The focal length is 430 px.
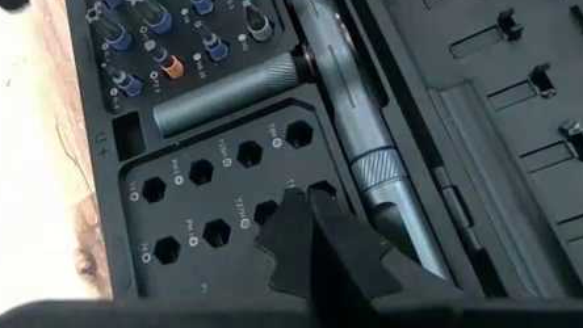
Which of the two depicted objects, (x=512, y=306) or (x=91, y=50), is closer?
(x=512, y=306)

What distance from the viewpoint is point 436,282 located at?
0.065 metres

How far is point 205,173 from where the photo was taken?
4.76 inches

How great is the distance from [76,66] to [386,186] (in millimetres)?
105

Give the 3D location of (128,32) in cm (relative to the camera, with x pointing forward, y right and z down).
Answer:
(13.4, -5.3, -4.3)

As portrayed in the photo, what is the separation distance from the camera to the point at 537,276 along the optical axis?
98 mm

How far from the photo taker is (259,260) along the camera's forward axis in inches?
2.75

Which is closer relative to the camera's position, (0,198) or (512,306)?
(512,306)

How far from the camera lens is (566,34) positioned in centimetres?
11.1

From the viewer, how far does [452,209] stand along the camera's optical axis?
103 millimetres

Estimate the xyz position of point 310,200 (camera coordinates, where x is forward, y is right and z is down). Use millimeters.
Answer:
(99, 4, 8)

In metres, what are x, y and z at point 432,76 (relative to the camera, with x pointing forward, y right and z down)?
(0.115, 0.038, -0.023)

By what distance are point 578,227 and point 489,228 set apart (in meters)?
0.020

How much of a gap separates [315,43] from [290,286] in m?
0.077

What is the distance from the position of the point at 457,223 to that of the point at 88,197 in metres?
0.109

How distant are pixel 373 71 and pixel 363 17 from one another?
18 millimetres

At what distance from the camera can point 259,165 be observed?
11.5cm

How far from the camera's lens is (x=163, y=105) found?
121mm

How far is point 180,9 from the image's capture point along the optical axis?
135mm

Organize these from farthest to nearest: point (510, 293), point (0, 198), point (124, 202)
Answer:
point (0, 198), point (124, 202), point (510, 293)

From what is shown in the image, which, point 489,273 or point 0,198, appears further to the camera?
point 0,198

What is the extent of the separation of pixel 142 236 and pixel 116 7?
0.256 feet

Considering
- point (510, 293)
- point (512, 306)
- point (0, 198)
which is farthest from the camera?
point (0, 198)
